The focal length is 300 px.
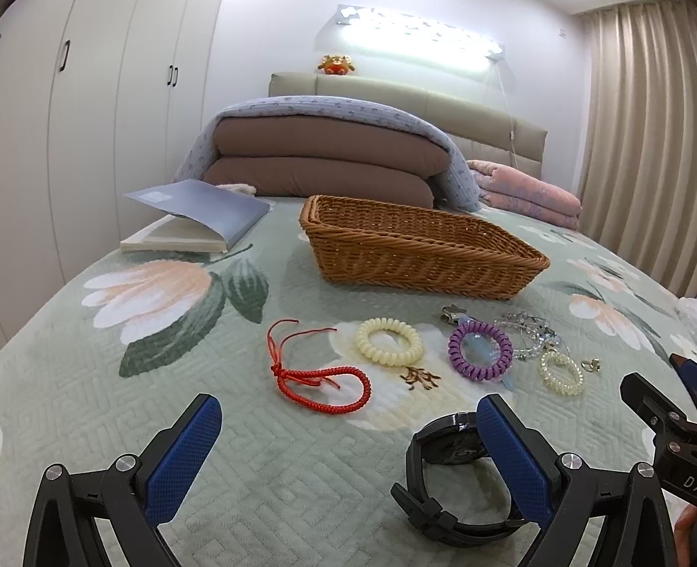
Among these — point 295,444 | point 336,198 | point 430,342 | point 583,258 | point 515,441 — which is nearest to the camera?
point 515,441

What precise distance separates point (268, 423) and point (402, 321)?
152 millimetres

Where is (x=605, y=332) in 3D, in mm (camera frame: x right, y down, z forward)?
(341, 56, 294)

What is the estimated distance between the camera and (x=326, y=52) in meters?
1.588

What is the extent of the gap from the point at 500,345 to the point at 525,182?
1388mm

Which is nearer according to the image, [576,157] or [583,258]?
[583,258]

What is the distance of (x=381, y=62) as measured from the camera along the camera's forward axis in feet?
5.348

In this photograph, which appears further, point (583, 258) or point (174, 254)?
point (583, 258)

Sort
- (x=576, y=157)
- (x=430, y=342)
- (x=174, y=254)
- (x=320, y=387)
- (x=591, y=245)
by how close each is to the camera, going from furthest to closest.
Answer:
(x=576, y=157), (x=591, y=245), (x=174, y=254), (x=430, y=342), (x=320, y=387)

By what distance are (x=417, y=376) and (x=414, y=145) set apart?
27.78 inches

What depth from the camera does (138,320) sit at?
0.708 ft

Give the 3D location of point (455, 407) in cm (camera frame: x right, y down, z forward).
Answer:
(6.9, 7.9, 17.6)

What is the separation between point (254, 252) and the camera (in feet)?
1.222

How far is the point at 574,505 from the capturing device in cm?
4.1

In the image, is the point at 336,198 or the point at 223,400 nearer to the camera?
the point at 223,400

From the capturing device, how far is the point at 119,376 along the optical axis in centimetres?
15.7

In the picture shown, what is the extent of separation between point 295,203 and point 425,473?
631 mm

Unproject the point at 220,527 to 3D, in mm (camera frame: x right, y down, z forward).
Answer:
(-57, 104, 92)

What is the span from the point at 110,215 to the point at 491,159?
84.99 inches

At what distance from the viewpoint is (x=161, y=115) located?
1233 mm

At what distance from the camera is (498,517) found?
0.105 m

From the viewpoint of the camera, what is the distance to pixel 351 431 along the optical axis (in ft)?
0.506
